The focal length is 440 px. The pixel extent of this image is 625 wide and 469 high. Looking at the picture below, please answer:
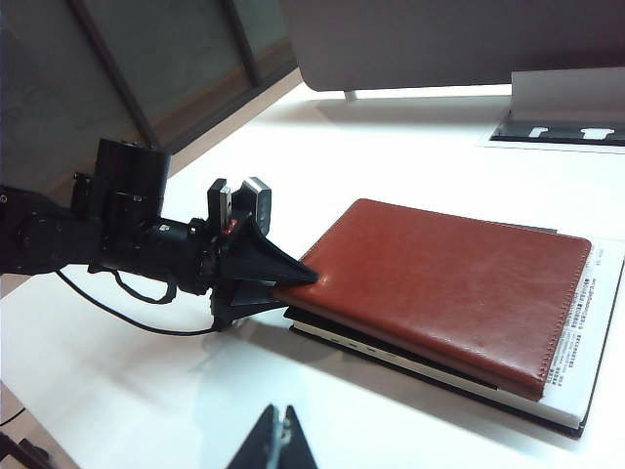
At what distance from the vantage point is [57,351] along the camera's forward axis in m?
0.505

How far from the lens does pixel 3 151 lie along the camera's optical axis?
8.092ft

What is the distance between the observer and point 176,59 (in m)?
3.079

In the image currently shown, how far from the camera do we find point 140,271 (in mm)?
395

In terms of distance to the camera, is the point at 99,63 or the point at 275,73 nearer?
the point at 99,63

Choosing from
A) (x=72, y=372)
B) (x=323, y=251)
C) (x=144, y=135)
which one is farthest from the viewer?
(x=144, y=135)

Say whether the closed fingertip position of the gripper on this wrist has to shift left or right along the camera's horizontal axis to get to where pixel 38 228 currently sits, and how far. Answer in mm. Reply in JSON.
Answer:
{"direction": "left", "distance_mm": 201}

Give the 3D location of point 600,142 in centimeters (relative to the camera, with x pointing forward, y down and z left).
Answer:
(52.3, -10.7, -33.0)

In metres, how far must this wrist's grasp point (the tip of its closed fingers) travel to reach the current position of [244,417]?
0.295

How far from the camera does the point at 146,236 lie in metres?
0.386

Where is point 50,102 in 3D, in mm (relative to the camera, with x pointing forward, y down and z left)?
(2579, -758, 1549)

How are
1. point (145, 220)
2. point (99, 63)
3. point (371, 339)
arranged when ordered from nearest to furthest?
1. point (371, 339)
2. point (145, 220)
3. point (99, 63)

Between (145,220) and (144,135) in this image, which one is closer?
(145,220)

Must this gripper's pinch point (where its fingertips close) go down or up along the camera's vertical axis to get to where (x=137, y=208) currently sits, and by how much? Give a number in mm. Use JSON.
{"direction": "up", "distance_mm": 58}

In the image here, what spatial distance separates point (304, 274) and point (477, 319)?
0.146 m

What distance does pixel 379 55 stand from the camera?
0.743 meters

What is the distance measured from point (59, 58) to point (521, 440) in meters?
3.008

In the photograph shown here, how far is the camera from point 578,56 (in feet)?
1.894

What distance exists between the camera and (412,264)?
38.0cm

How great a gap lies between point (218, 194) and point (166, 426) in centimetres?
20.2

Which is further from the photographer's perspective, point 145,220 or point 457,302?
point 145,220

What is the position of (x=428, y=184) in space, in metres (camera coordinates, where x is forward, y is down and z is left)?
(0.556, -0.061, -0.138)

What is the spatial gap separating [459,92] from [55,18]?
2635mm

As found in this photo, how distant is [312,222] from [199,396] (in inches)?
9.86

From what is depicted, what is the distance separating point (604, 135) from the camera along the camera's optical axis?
20.94 inches

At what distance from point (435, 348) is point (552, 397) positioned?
7.6 centimetres

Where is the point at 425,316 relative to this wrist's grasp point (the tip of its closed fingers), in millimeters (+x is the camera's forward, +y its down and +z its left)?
(237, 25, -89)
